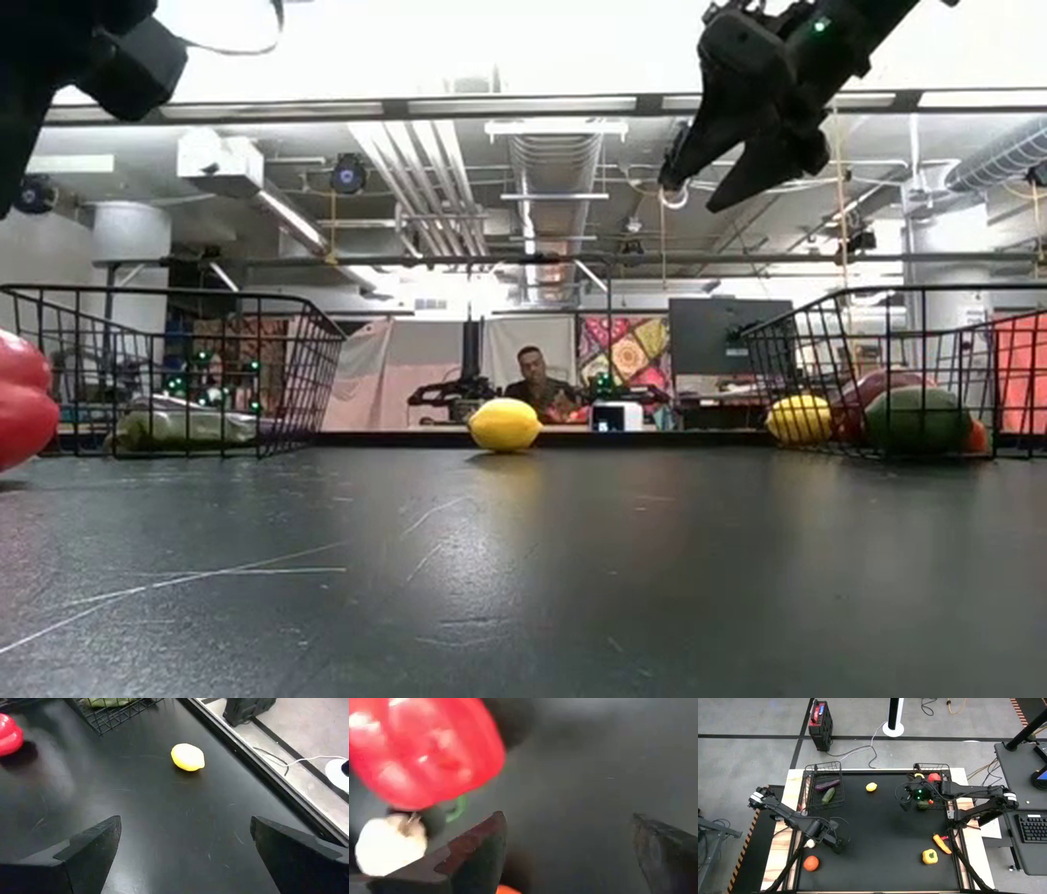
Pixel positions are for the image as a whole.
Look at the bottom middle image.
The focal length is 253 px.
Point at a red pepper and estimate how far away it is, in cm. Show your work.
Position in the image: (421, 733)
Edges: (352, 770), (483, 704)
Apparent size = sqrt((483 - 352)^2 + (770 - 704)^2) = 147 px
True size: about 7.9 cm
Depth = focal length * true size / apparent size = 253 * 7.9 / 147 = 13.6 cm
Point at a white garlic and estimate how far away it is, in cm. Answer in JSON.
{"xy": [390, 845], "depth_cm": 18.0}
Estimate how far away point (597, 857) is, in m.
0.24
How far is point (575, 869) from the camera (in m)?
0.24
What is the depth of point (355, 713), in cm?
12.1
